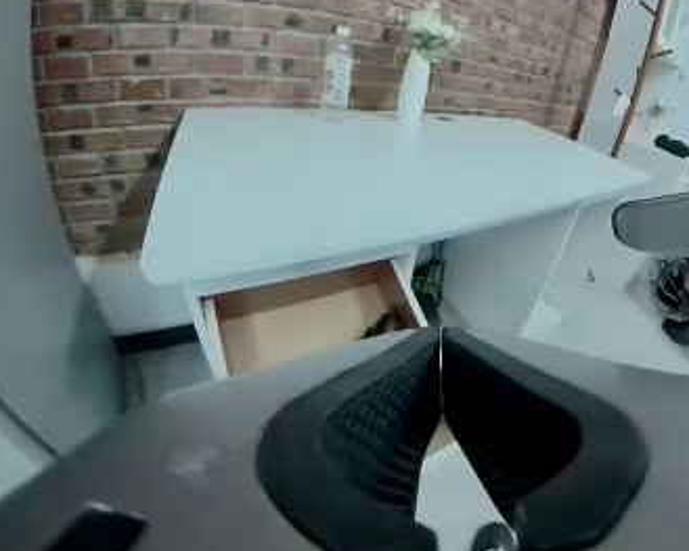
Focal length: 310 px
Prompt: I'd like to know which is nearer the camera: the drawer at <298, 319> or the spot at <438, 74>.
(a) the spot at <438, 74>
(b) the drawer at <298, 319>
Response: (b)

